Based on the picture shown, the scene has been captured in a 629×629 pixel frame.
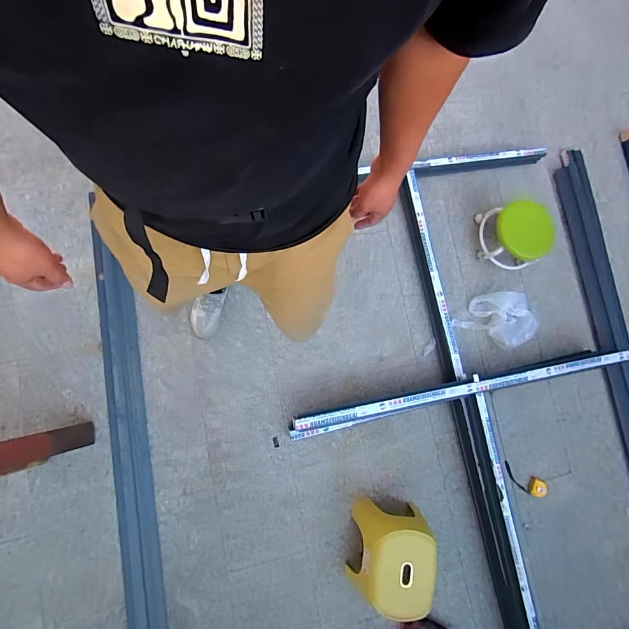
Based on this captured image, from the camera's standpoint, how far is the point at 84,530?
4.143 ft

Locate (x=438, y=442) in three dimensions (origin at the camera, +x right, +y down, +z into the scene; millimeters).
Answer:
(514, 529, 1478)

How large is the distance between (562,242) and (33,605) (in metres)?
2.525

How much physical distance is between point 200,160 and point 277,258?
0.315m

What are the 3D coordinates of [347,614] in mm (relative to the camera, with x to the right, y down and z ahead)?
(125, 1127, 1344)

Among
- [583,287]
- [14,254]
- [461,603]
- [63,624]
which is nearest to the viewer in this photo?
[14,254]

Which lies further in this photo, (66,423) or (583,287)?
(583,287)

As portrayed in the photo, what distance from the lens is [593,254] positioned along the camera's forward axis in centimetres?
163.4

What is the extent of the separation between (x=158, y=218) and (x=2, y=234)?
0.251m

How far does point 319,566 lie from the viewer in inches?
53.58

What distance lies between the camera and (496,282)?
5.234ft

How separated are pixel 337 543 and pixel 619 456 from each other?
1.287m

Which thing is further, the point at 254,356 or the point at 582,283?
the point at 582,283

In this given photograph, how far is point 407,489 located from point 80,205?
169.7 centimetres

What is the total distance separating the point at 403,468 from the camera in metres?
1.440

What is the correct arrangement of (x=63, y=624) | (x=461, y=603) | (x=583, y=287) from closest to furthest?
(x=63, y=624)
(x=461, y=603)
(x=583, y=287)

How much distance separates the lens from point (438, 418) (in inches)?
58.75

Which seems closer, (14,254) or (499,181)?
(14,254)

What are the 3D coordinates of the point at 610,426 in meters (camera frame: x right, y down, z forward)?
(1.295, 0.489, 1.568)

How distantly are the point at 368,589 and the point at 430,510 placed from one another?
15.01 inches

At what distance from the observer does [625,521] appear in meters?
1.520

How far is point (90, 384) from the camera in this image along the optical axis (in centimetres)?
130.0

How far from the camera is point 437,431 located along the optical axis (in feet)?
4.861
